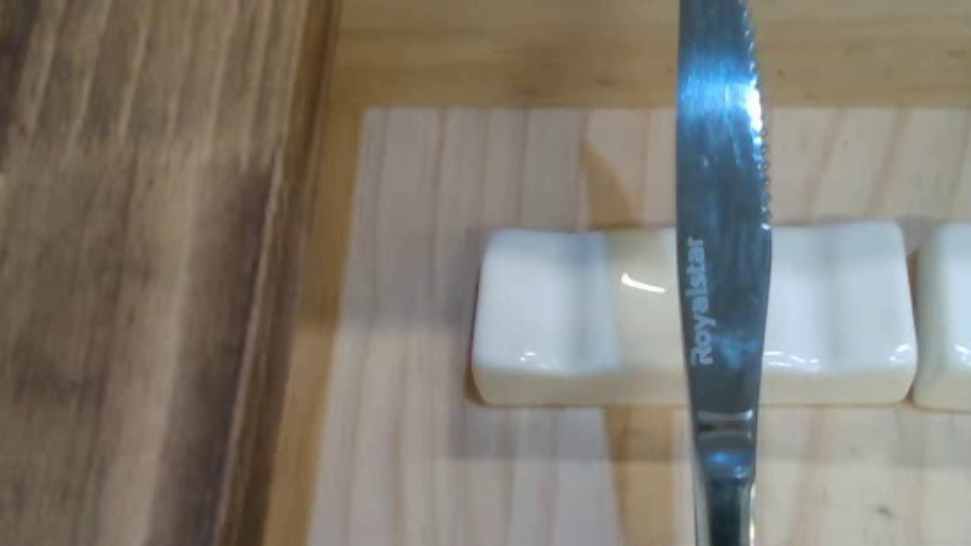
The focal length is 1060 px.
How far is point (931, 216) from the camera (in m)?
0.281
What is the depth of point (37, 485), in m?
0.162
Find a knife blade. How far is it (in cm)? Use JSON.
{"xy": [721, 145], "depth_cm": 16.2}
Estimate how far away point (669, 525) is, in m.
0.261
